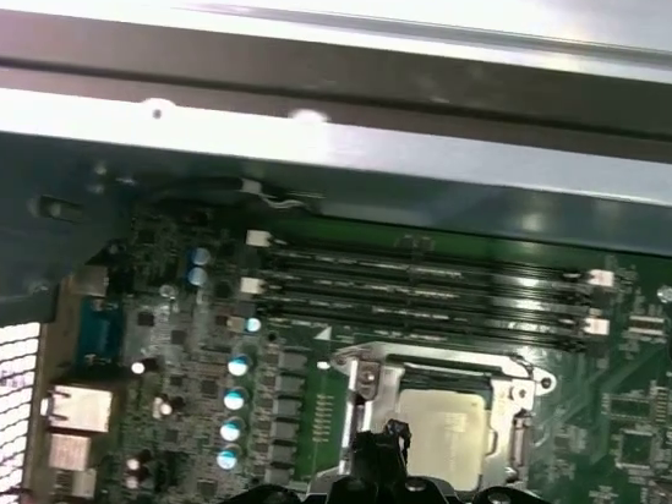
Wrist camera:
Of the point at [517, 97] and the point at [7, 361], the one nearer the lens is the point at [517, 97].
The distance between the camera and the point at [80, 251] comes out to 16.8 centimetres.
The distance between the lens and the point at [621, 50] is 24.2 centimetres.
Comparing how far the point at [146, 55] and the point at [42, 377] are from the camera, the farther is the point at [42, 377].
